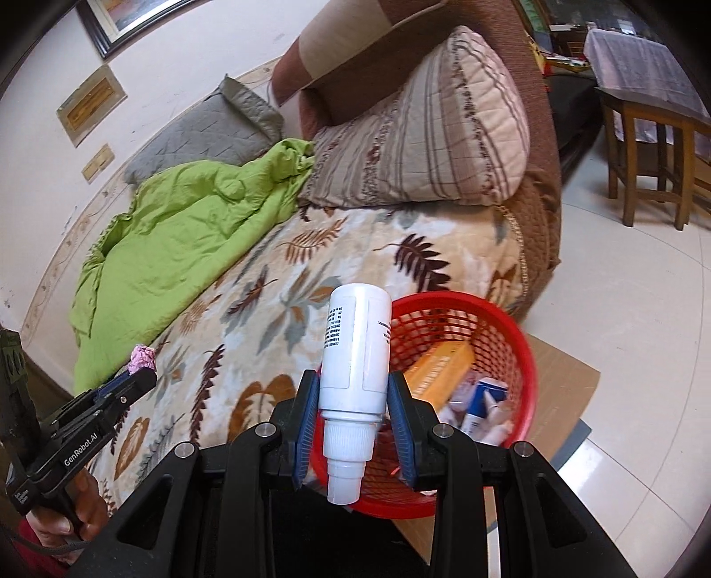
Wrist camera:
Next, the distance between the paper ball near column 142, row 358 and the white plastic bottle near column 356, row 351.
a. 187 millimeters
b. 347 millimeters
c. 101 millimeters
a. 187 millimeters
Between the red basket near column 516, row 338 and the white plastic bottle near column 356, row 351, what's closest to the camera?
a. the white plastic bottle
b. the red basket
a. the white plastic bottle
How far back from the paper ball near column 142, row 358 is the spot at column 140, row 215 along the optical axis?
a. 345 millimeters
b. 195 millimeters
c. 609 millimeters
c. 609 millimeters
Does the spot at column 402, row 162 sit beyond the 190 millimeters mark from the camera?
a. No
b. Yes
b. Yes
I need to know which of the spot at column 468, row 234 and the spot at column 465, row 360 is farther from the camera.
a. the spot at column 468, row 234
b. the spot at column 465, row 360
a. the spot at column 468, row 234
